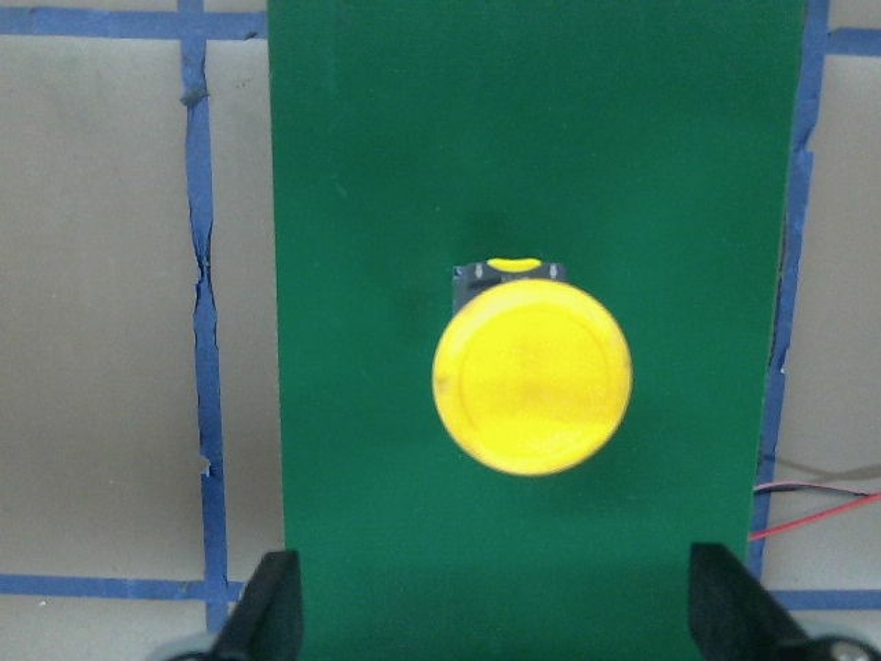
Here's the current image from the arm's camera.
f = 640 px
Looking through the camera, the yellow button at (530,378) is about 14.8 cm away.
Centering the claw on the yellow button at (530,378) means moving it 0.8 cm right and 4.8 cm up.
